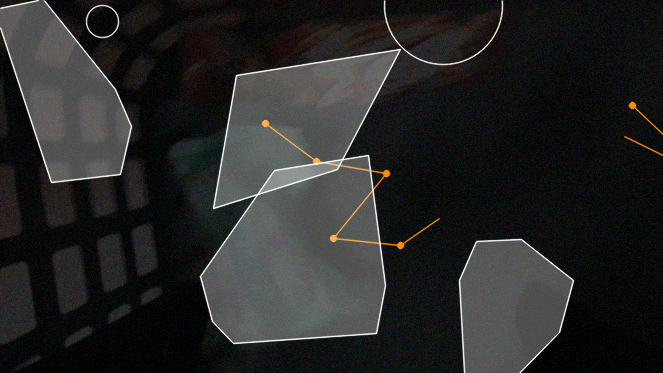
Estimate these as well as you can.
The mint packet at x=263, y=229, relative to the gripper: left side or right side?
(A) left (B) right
A
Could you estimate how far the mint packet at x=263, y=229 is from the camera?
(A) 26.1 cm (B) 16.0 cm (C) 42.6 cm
B
